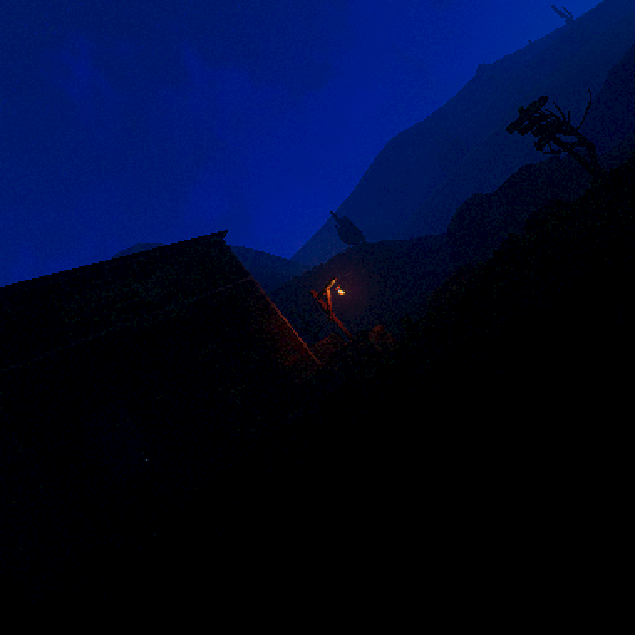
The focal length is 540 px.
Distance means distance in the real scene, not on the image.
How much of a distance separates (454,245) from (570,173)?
25.9 ft

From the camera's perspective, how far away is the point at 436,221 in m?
70.9

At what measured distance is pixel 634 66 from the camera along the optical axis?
39611mm

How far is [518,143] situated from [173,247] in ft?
181

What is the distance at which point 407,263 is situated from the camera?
39168mm

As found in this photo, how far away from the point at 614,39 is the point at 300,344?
60.1 meters

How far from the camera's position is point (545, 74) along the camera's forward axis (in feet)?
259

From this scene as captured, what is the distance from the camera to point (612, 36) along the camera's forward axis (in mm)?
59704

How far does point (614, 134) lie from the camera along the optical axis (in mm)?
42798

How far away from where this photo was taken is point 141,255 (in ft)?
55.5

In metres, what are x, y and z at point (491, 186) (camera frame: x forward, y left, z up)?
(64.53, -20.19, 15.60)

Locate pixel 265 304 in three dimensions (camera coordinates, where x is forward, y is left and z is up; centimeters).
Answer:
(1955, 195, 53)

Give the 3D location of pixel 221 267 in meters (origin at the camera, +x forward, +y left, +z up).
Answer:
(19.26, 3.53, 1.84)

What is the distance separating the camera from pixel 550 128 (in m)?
17.6

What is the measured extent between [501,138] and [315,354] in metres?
54.9

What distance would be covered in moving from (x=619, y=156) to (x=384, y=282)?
14.8m

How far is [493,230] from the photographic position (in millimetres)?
31254
